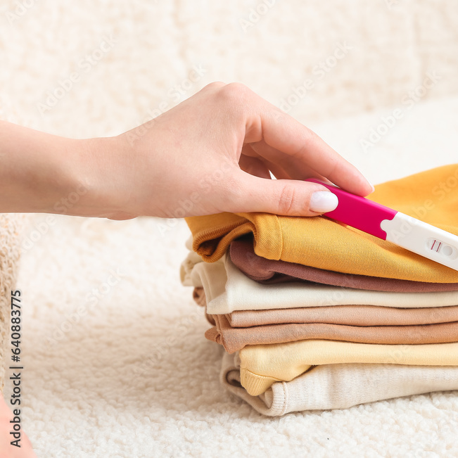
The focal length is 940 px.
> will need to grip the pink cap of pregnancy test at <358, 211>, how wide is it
18 millimetres wide.
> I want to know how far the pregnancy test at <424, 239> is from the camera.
I'd estimate 505 millimetres.
